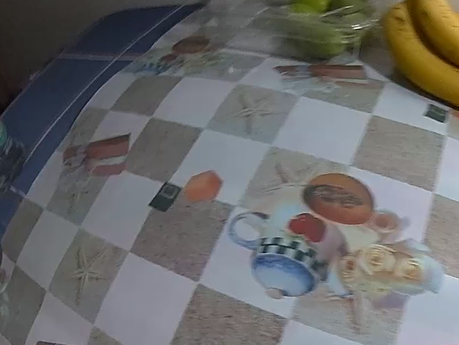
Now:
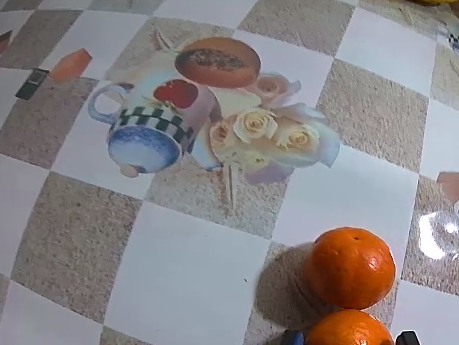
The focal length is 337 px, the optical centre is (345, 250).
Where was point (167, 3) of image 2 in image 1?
[283, 132]
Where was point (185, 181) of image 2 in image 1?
[323, 305]
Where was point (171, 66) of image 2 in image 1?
[299, 200]
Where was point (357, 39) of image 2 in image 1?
[451, 172]
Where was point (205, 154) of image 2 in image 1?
[338, 284]
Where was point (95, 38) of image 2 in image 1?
[222, 161]
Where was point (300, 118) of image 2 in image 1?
[411, 252]
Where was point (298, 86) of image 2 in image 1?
[407, 222]
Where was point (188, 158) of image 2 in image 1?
[324, 286]
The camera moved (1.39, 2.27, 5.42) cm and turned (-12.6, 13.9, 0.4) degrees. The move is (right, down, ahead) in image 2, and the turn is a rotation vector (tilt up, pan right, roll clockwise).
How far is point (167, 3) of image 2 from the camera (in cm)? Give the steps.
Match in image 1: (283, 132)
Lens distortion: too large to triangulate
Depth ≈ 16.4 cm
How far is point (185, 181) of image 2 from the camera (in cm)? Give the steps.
Match in image 1: (323, 305)
Lens distortion: too large to triangulate
Depth ≈ 14.8 cm
